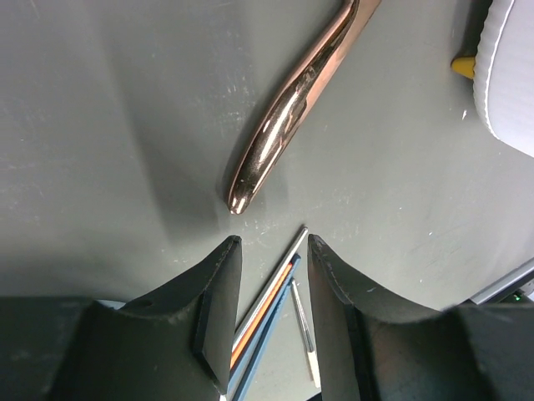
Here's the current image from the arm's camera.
Compute the distance from the fingertips to the bronze handle. (Unit: centimeters)
Answer: 6.5cm
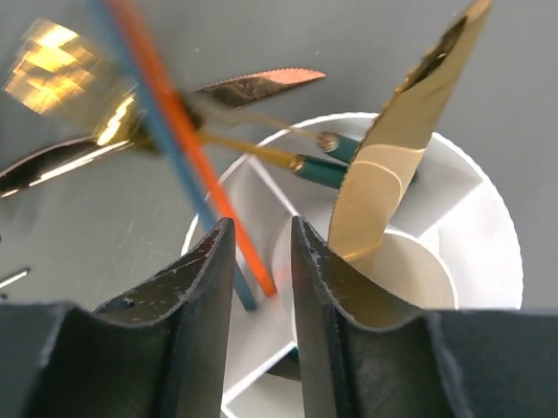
Compute the distance from the fingertips to the white holder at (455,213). (Unit: centimeters)
Answer: 9.1cm
